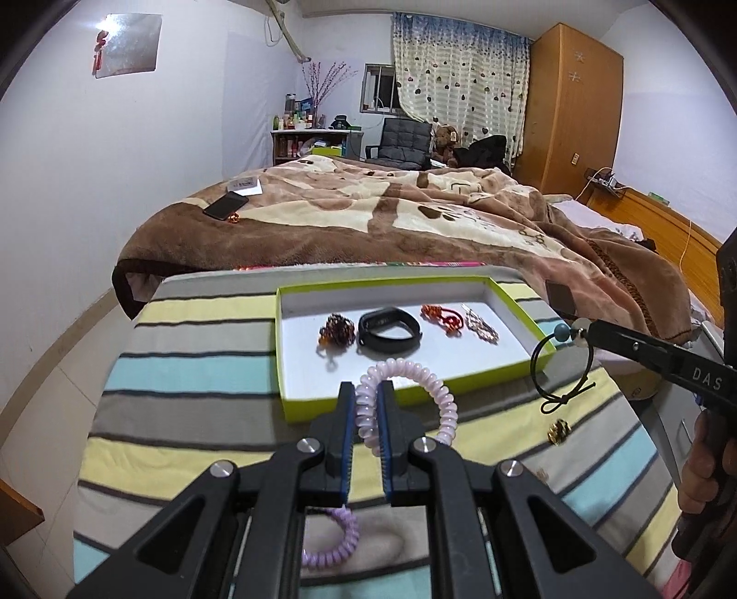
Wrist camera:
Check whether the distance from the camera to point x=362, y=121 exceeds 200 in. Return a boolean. false
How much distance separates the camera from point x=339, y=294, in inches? approximately 12.7 in
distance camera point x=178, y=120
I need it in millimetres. approximately 1064 mm
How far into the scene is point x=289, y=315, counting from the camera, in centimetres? approximately 31.1 cm
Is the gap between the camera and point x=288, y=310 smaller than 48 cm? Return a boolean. true
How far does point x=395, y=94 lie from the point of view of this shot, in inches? approximately 79.5 in
